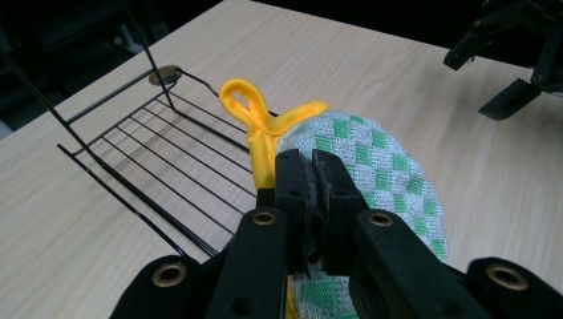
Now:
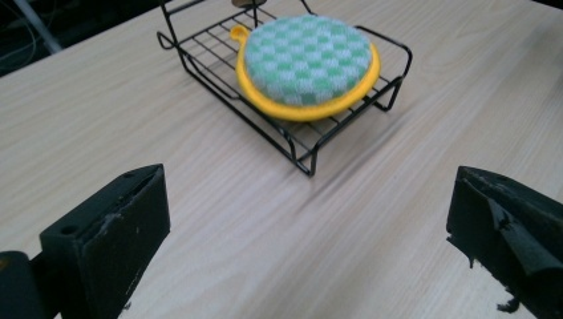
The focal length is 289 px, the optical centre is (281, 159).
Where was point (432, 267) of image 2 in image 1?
out of view
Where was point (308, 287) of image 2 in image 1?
out of view
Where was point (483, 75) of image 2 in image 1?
[390, 126]
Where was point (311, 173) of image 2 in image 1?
hidden
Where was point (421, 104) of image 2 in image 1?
hidden
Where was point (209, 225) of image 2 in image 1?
out of view
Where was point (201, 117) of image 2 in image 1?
[119, 220]
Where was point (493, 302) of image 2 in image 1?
out of view
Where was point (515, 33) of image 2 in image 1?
[414, 78]
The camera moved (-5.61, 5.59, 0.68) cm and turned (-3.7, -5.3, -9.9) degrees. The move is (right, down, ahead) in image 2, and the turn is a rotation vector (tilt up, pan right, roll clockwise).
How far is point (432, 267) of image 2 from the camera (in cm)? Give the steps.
In image 1: out of view, so can't triangulate
Depth ≈ 19.5 cm
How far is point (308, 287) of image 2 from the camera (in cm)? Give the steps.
In image 1: out of view, so can't triangulate
Depth ≈ 19.1 cm
